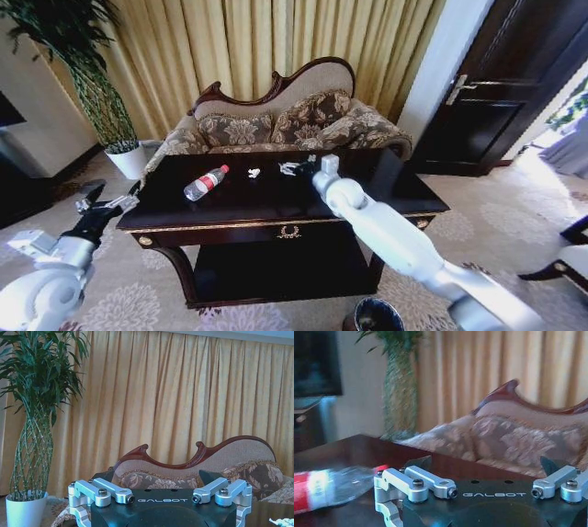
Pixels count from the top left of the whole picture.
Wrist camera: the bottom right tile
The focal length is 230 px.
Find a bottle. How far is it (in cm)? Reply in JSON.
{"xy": [325, 486], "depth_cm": 34.7}
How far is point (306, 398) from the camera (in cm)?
204.9
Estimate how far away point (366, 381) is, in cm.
266.7
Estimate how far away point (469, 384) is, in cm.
248.8
